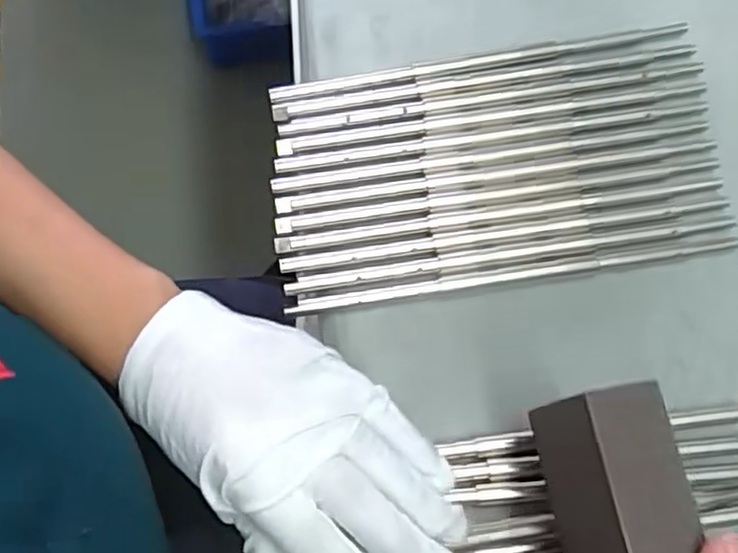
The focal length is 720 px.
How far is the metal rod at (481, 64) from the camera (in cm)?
36.2
